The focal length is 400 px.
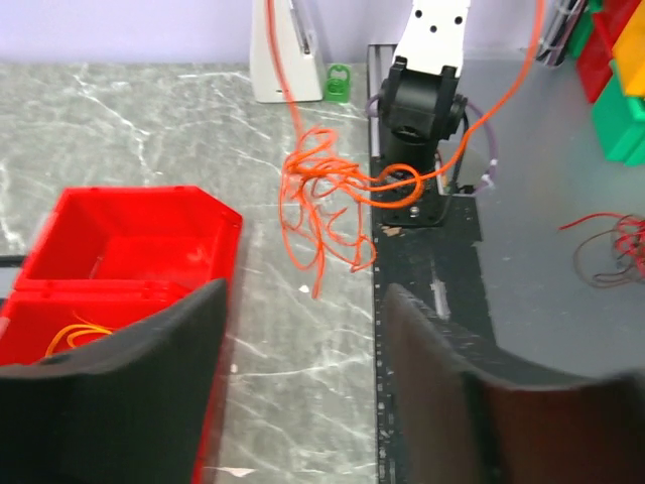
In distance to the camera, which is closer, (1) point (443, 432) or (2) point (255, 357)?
(1) point (443, 432)

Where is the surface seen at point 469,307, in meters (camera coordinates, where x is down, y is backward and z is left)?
(0.064, -0.401, -0.151)

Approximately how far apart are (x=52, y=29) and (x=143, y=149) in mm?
341

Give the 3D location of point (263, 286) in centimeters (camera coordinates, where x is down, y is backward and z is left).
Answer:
(4.5, -42.4, 6.2)

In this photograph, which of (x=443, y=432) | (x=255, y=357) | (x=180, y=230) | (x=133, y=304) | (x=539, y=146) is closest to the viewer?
(x=443, y=432)

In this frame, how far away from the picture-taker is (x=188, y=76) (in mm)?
647

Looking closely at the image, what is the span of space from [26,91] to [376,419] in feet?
2.378

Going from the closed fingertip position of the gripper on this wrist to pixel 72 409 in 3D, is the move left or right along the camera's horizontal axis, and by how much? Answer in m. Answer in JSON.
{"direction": "left", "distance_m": 0.031}

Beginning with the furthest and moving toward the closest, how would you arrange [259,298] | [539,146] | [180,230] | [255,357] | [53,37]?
[53,37], [539,146], [180,230], [259,298], [255,357]

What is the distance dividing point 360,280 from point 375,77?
0.367 m

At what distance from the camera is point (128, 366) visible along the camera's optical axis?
0.074m

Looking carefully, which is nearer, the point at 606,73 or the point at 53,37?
the point at 606,73

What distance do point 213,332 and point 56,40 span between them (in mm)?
801

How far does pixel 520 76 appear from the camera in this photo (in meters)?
0.604

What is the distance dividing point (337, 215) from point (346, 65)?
32.3 cm

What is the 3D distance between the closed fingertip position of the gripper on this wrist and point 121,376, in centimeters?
8.4

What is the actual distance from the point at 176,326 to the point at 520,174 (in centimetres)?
50.8

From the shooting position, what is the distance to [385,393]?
0.359 metres

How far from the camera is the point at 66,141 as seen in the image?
0.563m

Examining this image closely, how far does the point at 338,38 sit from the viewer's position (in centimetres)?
66.8

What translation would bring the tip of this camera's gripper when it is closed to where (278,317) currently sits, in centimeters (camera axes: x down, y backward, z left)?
(5.7, -25.5, 3.8)

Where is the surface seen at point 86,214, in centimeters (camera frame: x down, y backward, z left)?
(-3.3, -42.1, 25.3)

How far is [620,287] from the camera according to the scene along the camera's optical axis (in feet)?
1.343

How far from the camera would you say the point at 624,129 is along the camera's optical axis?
47.7 cm

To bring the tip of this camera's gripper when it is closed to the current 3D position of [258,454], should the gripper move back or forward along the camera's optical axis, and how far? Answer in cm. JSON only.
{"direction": "forward", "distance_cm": 18.5}

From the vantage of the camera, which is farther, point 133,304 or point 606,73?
point 606,73

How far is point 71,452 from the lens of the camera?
0.061 metres
